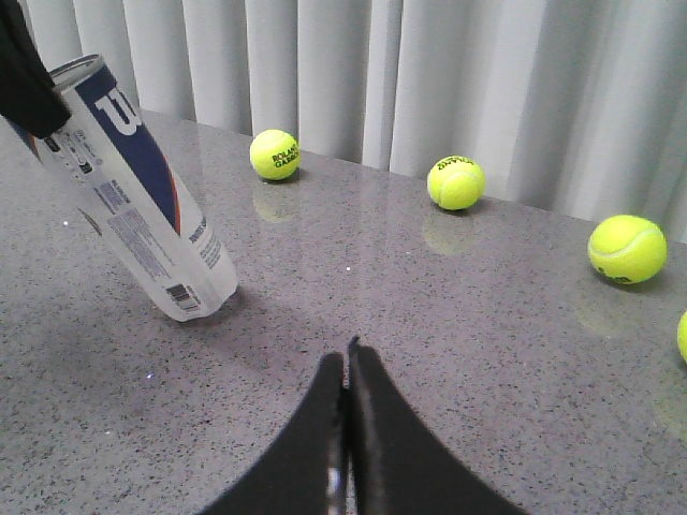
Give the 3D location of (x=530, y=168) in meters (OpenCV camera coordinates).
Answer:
(0.243, -0.097, 0.677)

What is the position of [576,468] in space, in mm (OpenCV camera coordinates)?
(151, 143, 341)

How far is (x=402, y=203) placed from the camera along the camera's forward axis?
67.8cm

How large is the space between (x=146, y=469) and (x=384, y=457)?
0.306 m

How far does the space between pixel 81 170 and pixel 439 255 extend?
1.169 feet

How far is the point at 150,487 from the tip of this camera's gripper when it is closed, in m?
0.260

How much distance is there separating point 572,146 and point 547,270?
204 millimetres

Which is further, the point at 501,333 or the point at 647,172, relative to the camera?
the point at 647,172

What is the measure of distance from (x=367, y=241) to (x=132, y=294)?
24.7 cm

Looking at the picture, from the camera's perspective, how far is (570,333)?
45.9 centimetres

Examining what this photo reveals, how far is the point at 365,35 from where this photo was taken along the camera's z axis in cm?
73.0

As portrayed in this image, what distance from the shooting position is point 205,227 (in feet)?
1.386

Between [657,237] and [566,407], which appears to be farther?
[657,237]

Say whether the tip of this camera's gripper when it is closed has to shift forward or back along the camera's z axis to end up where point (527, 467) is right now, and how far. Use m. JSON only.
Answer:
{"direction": "forward", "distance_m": 0.224}

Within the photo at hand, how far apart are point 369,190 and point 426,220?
0.105 metres

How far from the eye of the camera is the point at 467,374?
41.0 cm

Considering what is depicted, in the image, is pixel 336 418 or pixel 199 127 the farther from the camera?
pixel 199 127

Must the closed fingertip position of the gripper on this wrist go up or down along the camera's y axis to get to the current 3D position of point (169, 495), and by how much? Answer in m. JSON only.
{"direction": "down", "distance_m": 0.116}

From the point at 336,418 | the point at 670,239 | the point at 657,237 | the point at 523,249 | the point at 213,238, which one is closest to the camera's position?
the point at 336,418

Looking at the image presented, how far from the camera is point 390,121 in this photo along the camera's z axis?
0.744 metres

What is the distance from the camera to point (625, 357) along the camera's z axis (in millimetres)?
434

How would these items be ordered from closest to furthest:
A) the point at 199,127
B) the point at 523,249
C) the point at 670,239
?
the point at 523,249 → the point at 670,239 → the point at 199,127

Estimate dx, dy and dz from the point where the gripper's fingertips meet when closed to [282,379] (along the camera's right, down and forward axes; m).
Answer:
(-0.046, 0.069, 0.283)

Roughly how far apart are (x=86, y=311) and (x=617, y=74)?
600 millimetres

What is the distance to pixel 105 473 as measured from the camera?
327mm

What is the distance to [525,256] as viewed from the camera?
56.9cm

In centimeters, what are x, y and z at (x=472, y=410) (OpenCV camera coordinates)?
(9.5, 11.8, 37.8)
